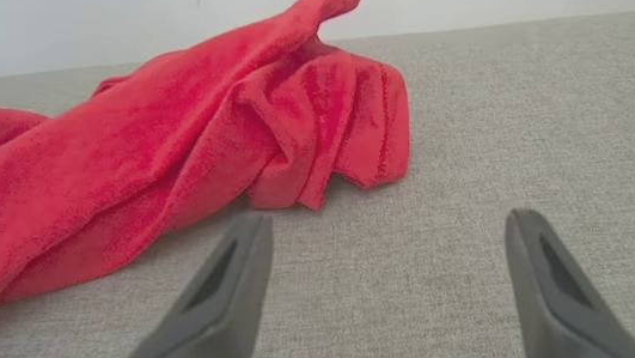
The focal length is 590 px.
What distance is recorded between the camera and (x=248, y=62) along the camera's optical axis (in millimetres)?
237

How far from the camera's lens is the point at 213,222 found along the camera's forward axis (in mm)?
248

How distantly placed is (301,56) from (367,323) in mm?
116

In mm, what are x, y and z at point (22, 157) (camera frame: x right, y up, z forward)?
(-100, 7, 219)

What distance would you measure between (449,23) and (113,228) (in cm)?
43.5

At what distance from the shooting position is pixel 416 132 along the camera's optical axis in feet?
0.942

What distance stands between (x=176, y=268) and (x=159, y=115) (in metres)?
0.058

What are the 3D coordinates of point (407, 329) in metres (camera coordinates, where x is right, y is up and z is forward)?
(0.030, -0.050, 0.189)

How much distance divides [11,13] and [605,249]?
1.944 ft

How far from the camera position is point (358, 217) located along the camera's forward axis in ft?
0.779

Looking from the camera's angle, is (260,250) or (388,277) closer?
(260,250)

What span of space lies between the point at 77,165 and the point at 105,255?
0.113 ft

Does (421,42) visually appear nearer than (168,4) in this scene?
Yes

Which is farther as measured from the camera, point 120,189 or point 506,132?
point 506,132

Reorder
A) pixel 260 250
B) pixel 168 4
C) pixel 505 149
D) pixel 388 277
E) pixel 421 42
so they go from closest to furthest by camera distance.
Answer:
pixel 260 250
pixel 388 277
pixel 505 149
pixel 421 42
pixel 168 4

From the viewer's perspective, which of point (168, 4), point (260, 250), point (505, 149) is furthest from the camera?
point (168, 4)

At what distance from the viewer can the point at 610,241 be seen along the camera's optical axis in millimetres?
206

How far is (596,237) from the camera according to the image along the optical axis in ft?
0.683

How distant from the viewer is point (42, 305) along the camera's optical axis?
0.225 meters

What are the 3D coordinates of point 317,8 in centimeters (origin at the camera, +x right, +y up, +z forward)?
(0.1, 6.9, 24.6)

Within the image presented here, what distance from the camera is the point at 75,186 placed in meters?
0.219

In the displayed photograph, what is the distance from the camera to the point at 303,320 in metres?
0.200

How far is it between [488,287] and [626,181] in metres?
0.089
